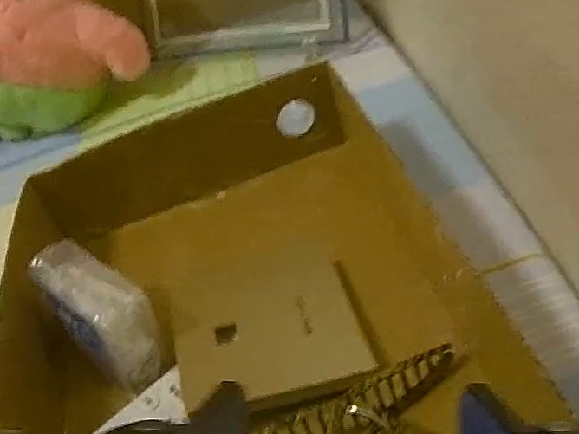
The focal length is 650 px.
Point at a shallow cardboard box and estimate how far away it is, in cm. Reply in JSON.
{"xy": [203, 187], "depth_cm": 42.7}
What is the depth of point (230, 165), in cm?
42.5
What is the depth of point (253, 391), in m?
0.279
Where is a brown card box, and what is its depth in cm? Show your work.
Pixel: (269, 324)
Edges: (176, 359), (352, 308)
Span in pixels = sqrt((352 - 176)^2 + (359 - 308)^2) = 183 px
Physical span ≈ 8.8 cm
Distance = focal length * physical span / span in pixels = 650 * 8.8 / 183 = 31.3 cm
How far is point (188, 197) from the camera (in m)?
0.428
